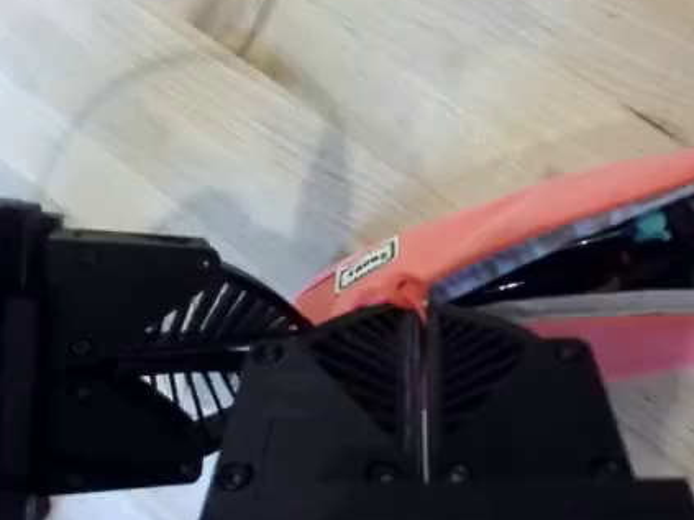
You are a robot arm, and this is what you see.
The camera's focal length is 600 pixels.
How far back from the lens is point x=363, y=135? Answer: 33.1 cm or so.
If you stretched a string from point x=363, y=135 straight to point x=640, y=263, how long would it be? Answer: The distance is about 15.9 cm.
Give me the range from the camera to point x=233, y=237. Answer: Its depth is about 35.4 cm.
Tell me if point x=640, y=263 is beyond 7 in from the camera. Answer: Yes
